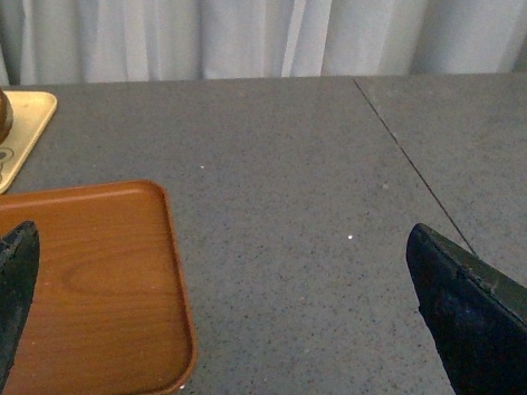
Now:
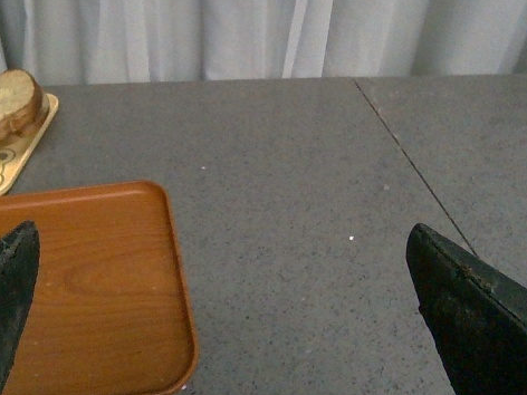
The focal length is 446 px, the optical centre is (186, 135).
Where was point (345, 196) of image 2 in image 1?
[344, 195]
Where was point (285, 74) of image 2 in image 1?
[284, 73]
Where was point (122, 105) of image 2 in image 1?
[121, 104]
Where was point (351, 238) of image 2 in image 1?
[349, 237]
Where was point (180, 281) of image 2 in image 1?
[178, 281]
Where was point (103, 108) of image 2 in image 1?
[102, 108]
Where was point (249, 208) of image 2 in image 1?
[248, 207]
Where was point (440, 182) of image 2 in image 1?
[439, 181]
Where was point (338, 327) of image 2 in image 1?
[337, 326]
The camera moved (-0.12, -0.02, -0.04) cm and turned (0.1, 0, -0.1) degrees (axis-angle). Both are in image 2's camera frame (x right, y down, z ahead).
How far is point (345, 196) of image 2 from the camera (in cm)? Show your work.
Match in image 1: (344, 195)
Lens distortion: small
With the camera's turn undone = (344, 195) rotated by (-0.1, 0, 0.1) degrees = (344, 196)
Parallax in x = 344 - 345 = -1 px, too small to triangulate
Depth ≈ 47.0 cm
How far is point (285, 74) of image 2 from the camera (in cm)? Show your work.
Match in image 1: (284, 73)
Lens distortion: small
With the camera's turn undone = (284, 73) rotated by (-0.1, 0, 0.1) degrees = (284, 74)
Parallax in x = 284 - 285 = -1 px, too small to triangulate
Depth ≈ 68.6 cm
